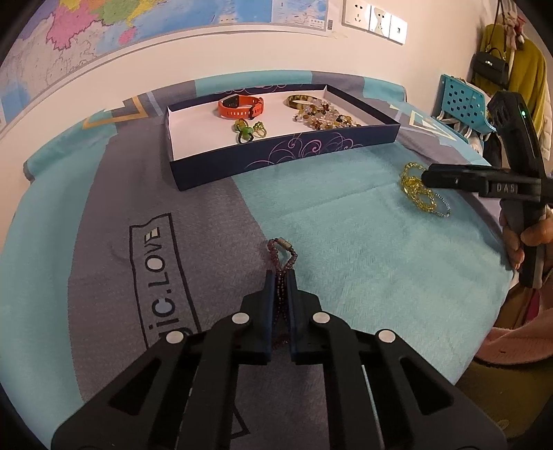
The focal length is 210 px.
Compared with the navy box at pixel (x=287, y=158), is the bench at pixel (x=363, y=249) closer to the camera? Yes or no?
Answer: Yes
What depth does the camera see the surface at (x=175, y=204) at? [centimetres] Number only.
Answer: 16.5
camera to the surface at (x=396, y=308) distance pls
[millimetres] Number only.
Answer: 116
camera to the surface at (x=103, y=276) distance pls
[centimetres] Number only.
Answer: 11.3
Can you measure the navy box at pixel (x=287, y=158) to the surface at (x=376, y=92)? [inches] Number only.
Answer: 19.2
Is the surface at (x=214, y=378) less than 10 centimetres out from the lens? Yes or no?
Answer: Yes
